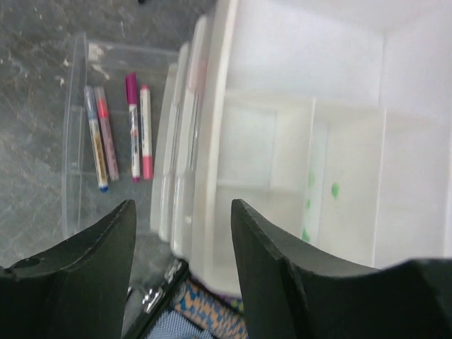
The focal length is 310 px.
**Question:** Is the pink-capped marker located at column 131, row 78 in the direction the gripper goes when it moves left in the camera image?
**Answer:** Yes.

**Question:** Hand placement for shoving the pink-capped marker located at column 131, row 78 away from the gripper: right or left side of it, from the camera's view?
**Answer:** Right.

